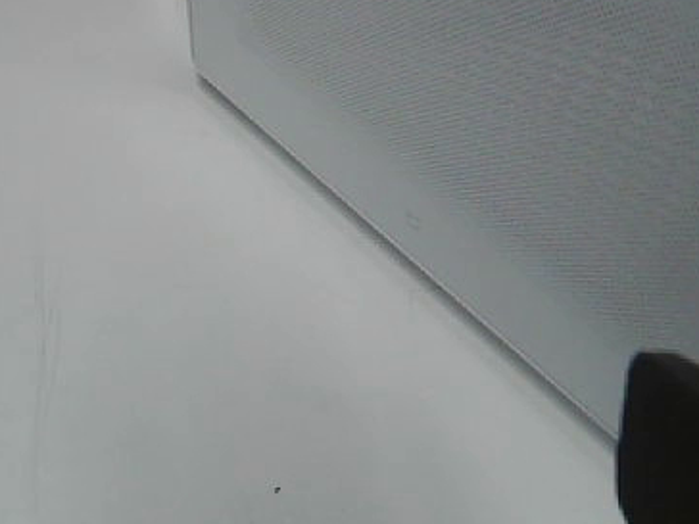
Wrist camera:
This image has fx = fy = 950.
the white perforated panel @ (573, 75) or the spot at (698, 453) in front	the spot at (698, 453)
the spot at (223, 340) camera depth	43 cm
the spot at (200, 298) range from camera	44 cm
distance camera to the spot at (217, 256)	46 cm
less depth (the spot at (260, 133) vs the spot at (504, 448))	the spot at (504, 448)
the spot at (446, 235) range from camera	42 cm
